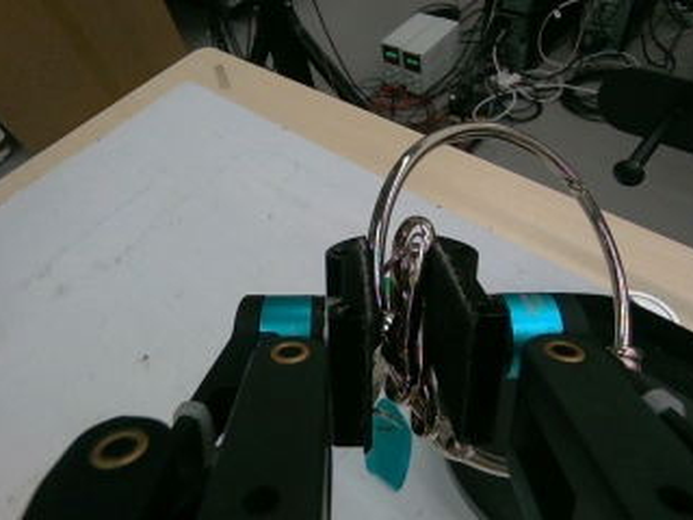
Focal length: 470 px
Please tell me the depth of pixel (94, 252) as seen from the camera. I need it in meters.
approx. 0.436 meters

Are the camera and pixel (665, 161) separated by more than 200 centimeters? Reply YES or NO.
NO

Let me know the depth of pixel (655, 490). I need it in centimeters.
approx. 4.6 centimeters

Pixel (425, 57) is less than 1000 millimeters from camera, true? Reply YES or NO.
NO

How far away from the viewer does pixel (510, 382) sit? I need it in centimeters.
approx. 7.9 centimeters

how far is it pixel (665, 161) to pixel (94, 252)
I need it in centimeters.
approx. 134.7 centimeters

